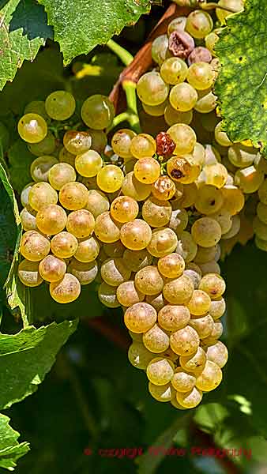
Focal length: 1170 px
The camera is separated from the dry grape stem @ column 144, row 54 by fifty-one centimetres.
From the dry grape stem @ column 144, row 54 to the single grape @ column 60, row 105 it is five centimetres.
